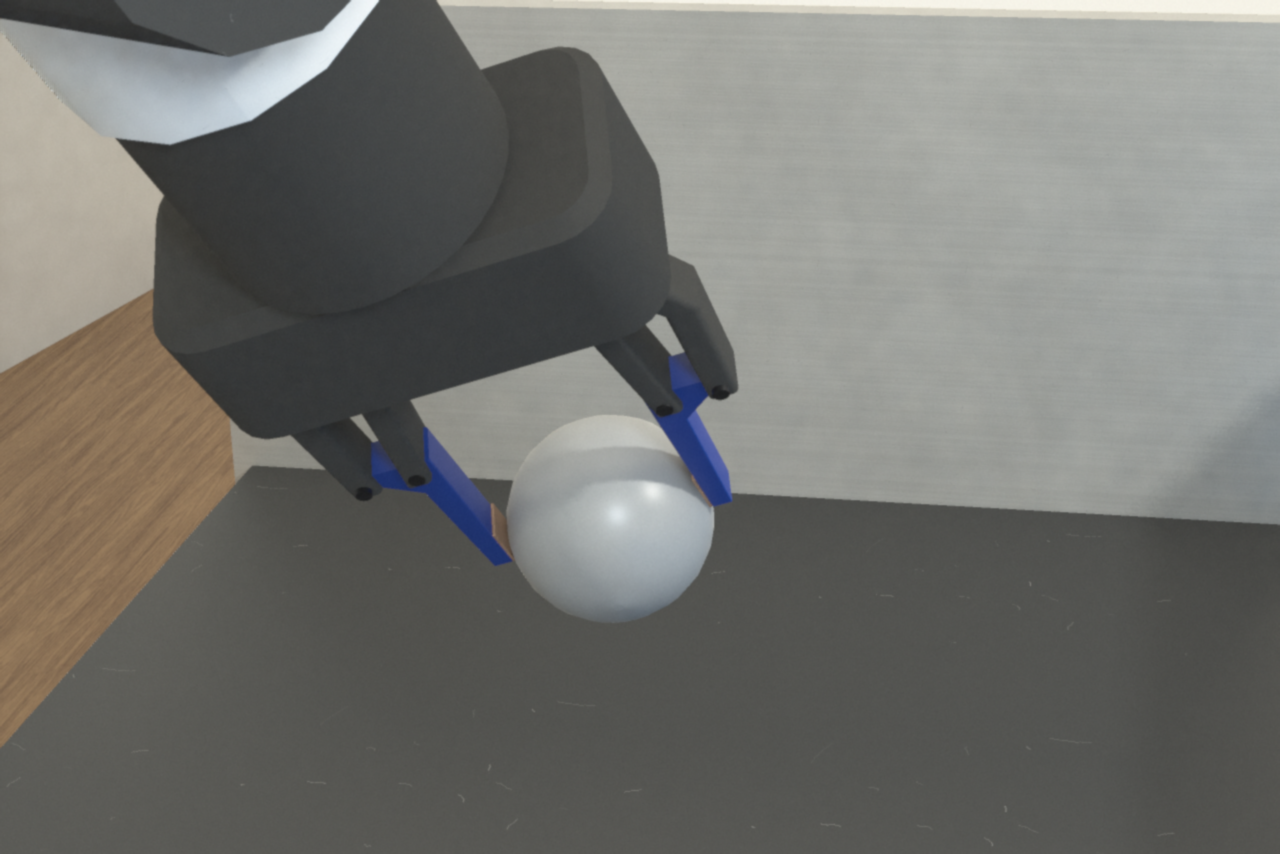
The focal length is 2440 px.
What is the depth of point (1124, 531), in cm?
139.1
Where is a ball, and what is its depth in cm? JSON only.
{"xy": [608, 519], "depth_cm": 64.1}
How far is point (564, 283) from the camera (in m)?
0.537
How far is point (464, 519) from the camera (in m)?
0.654
